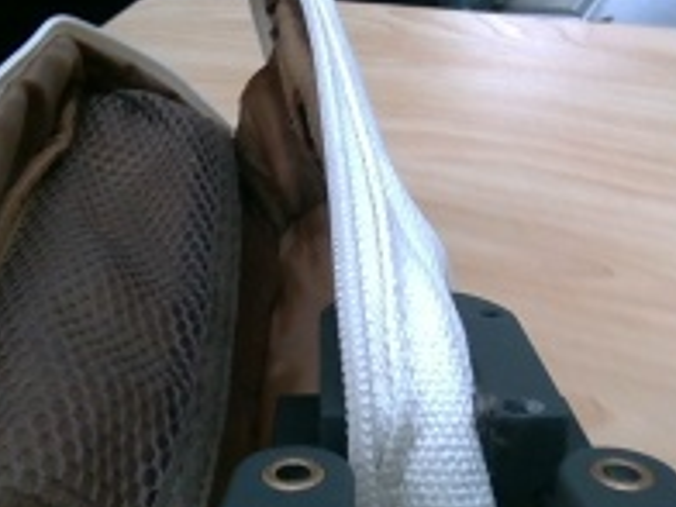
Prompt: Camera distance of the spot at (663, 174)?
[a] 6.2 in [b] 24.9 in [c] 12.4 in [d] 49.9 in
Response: c

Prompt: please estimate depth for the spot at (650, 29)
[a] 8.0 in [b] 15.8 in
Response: b

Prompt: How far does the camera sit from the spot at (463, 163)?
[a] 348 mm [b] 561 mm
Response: a

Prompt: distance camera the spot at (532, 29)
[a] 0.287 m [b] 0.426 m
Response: b

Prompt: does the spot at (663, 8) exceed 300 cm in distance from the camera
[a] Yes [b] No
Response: b

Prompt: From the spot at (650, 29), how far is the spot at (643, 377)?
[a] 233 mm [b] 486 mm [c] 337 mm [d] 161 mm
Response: a

